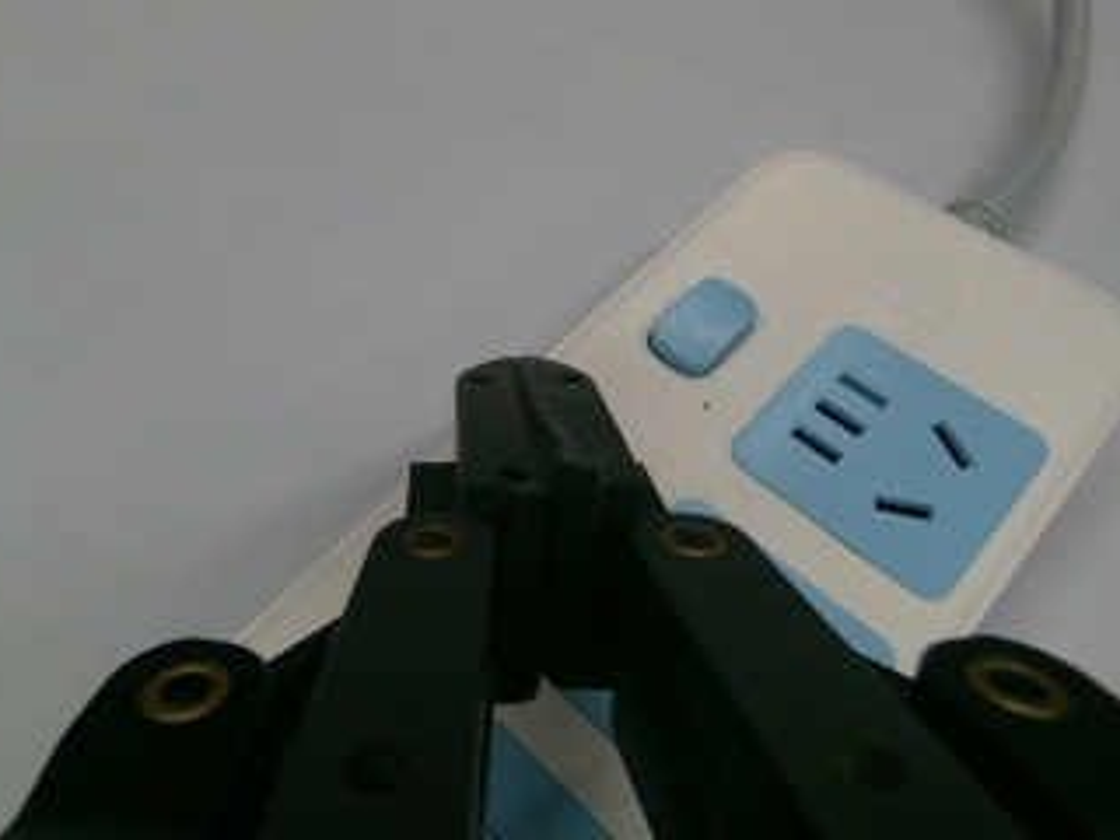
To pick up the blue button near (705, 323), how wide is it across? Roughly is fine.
0.01 metres
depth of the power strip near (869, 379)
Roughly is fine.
0.12 metres
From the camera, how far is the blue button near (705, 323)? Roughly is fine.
0.12 metres
